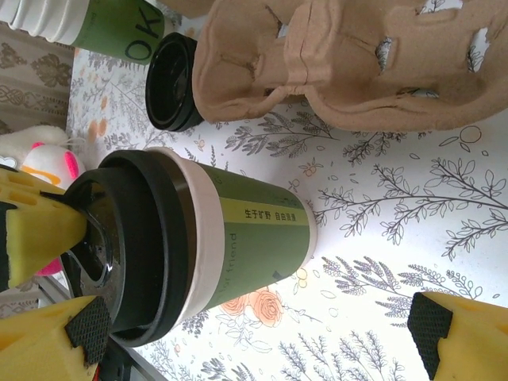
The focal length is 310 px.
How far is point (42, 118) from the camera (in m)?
0.63
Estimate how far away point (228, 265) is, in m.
0.14
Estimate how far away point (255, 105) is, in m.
0.20
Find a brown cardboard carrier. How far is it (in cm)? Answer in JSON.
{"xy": [248, 69], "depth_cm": 25.5}
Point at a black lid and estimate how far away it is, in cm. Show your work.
Location: (175, 94)
Opposite edges: (168, 35), (175, 131)
Size in the image = sqrt((175 - 168)**2 + (131 - 35)**2) = 96 px
Actual size ~ 9.2 cm
Depth = focal length * actual size / size in the image = 310 * 9.2 / 96 = 29.7 cm
